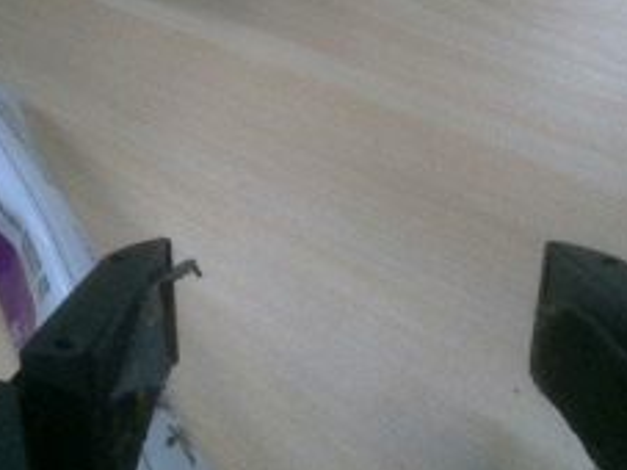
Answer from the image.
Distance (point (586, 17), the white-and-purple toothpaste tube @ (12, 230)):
18.9 centimeters
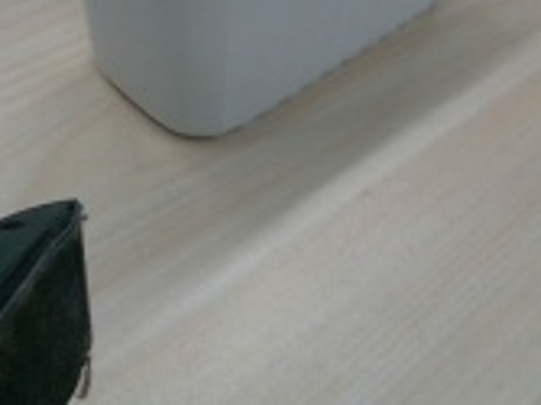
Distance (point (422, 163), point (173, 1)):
10.2 centimeters
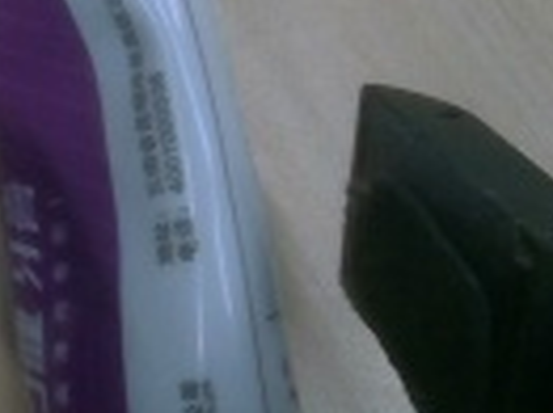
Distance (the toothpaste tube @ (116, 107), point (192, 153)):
1.0 centimeters
